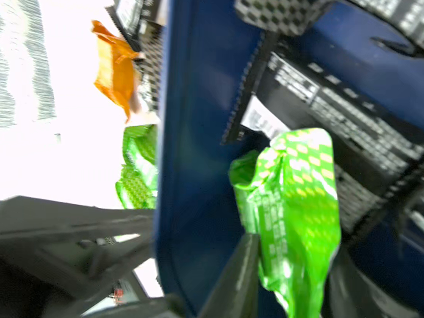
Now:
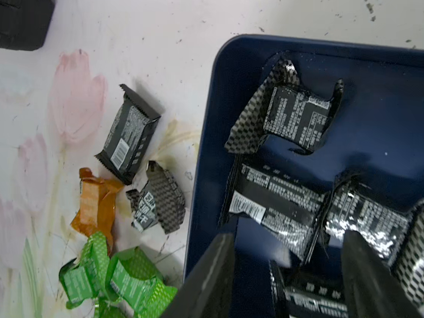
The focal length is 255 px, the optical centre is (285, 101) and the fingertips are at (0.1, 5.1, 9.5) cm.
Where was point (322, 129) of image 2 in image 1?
out of view
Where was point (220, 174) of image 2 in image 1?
[233, 61]
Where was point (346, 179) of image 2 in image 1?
out of view
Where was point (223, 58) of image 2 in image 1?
out of view
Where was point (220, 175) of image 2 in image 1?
[233, 63]
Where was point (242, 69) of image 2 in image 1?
out of view
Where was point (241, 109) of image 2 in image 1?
out of view
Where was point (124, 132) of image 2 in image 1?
out of view
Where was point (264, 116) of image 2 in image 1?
out of view
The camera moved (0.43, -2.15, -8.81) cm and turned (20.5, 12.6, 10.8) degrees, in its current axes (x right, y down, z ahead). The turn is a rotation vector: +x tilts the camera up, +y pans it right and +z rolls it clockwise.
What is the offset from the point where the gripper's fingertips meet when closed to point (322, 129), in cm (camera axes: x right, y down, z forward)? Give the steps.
Match in image 1: out of view, so can't triangulate
Depth ≈ 15.8 cm
Right of the camera = (x − centre x) × depth ÷ focal length = (322 − 285) × 15.8 ÷ 255 = 2.3 cm
Down from the camera = (y − centre y) × depth ÷ focal length = (129 − 101) × 15.8 ÷ 255 = 1.7 cm
From the fingertips = (right, down, depth) − fingertips = (2.3, 1.7, 15.8) − (0.1, 5.1, 9.5) = (2.2, -3.4, 6.3) cm
Between the fingers? no
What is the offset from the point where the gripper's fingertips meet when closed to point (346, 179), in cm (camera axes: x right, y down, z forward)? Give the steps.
Match in image 1: out of view, so can't triangulate
Depth ≈ 15.5 cm
Right of the camera ≈ 3.7 cm
Down from the camera ≈ 4.4 cm
From the fingertips = (right, down, depth) − fingertips = (3.7, 4.4, 15.5) − (0.1, 5.1, 9.5) = (3.6, -0.7, 6.0) cm
Between the fingers? no
